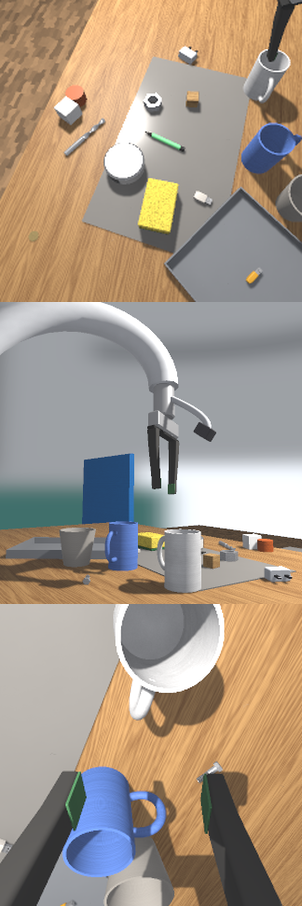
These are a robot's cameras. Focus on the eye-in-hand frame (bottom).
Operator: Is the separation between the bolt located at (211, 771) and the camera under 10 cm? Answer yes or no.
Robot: no
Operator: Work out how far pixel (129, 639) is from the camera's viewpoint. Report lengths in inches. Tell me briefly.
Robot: Looking through the camera, pixel (129, 639) is about 9.9 in away.
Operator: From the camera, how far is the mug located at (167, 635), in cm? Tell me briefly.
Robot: The camera sees the mug located at (167, 635) at a depth of 25.5 cm.
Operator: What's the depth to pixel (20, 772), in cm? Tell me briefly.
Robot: Pixel (20, 772) appears at a camera distance of 31.0 cm.
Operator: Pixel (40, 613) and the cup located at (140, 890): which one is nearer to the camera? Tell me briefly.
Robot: Of pixel (40, 613) and the cup located at (140, 890), the shallower in depth is pixel (40, 613).
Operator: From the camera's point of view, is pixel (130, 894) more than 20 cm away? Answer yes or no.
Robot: yes
